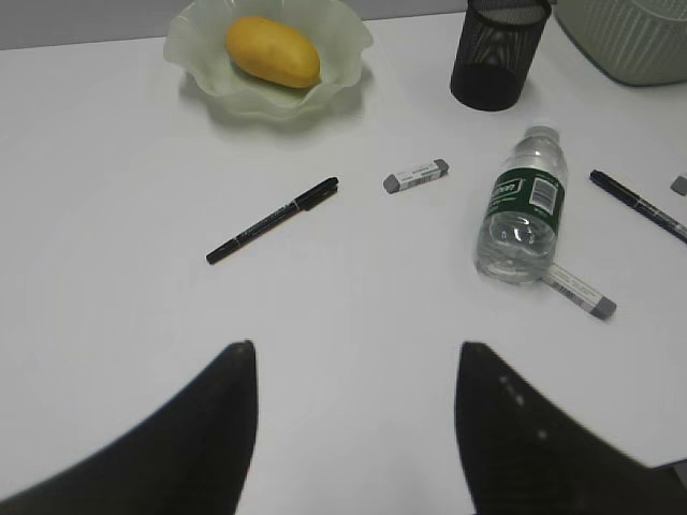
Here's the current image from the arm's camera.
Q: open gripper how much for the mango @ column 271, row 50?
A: 6 cm
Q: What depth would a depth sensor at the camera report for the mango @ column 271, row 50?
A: 55 cm
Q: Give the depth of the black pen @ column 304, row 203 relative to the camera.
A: 48 cm
